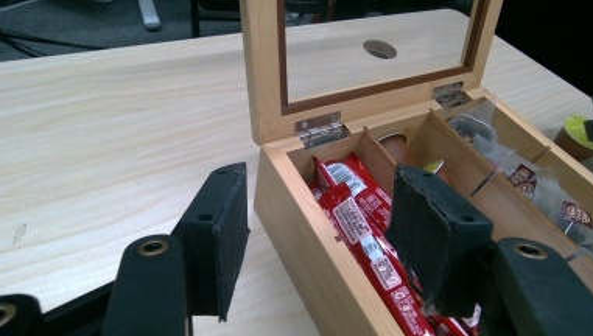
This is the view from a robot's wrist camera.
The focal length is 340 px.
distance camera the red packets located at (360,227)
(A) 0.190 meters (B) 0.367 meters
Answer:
A
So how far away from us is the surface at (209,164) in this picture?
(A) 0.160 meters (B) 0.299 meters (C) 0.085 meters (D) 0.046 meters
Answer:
B
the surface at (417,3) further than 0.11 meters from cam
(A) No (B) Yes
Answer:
B
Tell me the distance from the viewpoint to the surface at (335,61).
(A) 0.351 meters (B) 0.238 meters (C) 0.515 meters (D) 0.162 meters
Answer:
B
